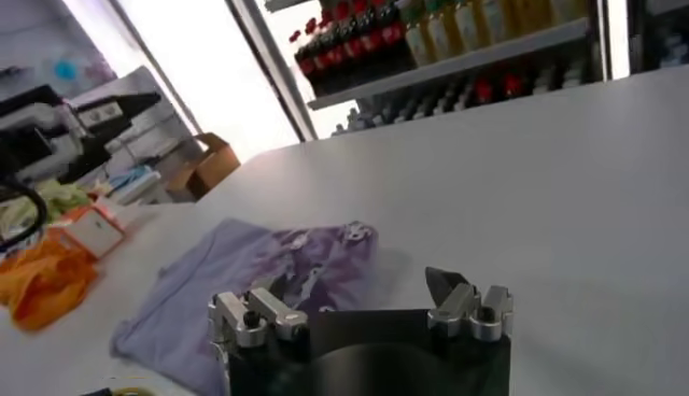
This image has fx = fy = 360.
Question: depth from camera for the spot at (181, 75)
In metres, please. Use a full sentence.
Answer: In this image, the depth of the spot at (181, 75) is roughly 2.68m.

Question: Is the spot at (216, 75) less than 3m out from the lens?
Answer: yes

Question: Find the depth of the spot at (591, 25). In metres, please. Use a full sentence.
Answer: From the look of it, the spot at (591, 25) is 0.72m from the camera.

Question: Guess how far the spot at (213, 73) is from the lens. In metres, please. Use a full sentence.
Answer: From where the picture was taken, the spot at (213, 73) is about 2.49m away.

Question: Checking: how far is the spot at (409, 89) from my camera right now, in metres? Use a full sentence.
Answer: The distance between the lens and the spot at (409, 89) is 1.33m.

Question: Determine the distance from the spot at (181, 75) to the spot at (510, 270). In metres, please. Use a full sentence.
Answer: The straight-line distance between the spot at (181, 75) and the spot at (510, 270) is 2.96m.

